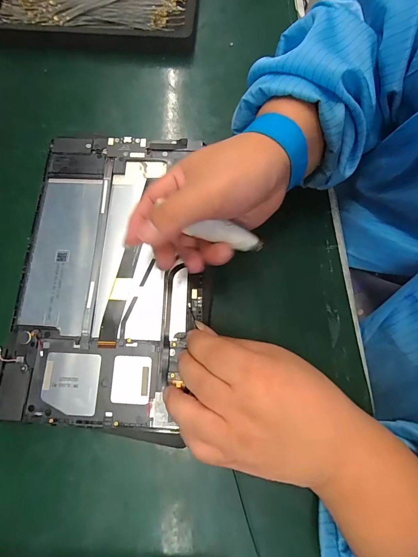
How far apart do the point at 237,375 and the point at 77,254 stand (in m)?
0.159

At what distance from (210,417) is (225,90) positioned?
0.315 meters

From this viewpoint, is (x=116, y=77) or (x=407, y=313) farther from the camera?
(x=116, y=77)

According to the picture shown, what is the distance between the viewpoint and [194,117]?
312 mm

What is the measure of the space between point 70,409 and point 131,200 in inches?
6.76

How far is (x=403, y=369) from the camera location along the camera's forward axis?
0.272m

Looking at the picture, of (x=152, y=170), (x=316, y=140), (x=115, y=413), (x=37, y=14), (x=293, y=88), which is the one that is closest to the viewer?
(x=293, y=88)

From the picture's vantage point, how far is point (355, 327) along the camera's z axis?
28.1 centimetres

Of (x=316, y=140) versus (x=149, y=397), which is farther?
(x=149, y=397)

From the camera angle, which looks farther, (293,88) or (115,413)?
(115,413)

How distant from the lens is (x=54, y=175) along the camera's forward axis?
0.851 feet

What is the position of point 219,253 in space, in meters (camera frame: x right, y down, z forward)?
(0.006, -0.019, 0.214)

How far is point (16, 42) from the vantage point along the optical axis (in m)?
0.306

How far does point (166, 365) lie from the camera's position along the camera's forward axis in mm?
239

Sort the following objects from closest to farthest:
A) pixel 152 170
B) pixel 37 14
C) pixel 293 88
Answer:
pixel 293 88
pixel 152 170
pixel 37 14

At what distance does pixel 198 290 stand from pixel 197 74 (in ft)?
0.829

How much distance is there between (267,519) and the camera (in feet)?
0.823

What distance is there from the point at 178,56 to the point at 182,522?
44.2cm

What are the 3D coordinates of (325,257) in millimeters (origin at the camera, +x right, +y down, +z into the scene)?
(104, -21, 289)

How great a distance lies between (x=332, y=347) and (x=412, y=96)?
19.5 centimetres

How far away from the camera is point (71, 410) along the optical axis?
22.9cm

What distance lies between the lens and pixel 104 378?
0.234 meters

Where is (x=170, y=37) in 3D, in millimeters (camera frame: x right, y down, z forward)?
(-43, -272, 309)
